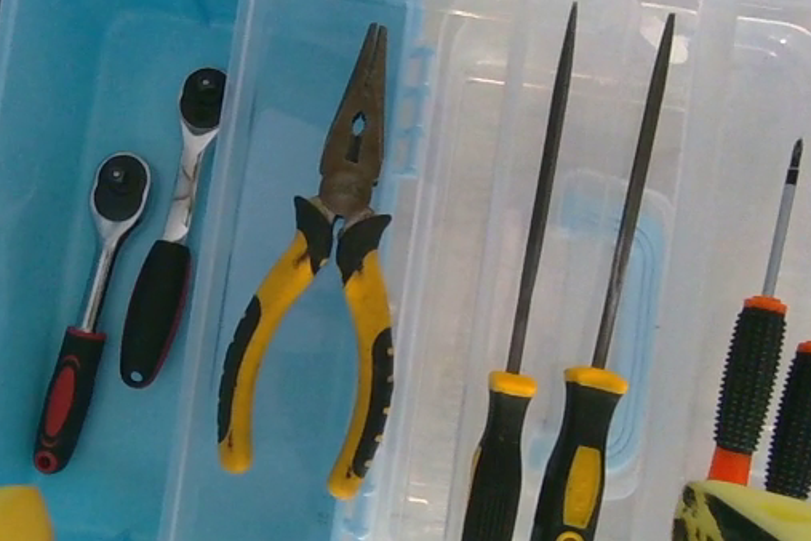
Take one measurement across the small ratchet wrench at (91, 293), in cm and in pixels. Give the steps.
Real size ≈ 14.9 cm
Endpoints: (42, 470), (130, 154)
Apparent size = √((130 - 42)² + (470 - 154)²) = 328 px
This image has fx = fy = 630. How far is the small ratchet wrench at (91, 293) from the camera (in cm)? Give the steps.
Depth = focal length × real size / apparent size = 630 × 14.9 / 328 = 28.6 cm
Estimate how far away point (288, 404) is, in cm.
22.2
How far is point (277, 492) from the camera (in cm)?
22.1
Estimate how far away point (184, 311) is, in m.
0.30
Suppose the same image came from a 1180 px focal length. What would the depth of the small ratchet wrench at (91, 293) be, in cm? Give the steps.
Depth = focal length × real size / apparent size = 1180 × 14.9 / 328 = 53.6 cm
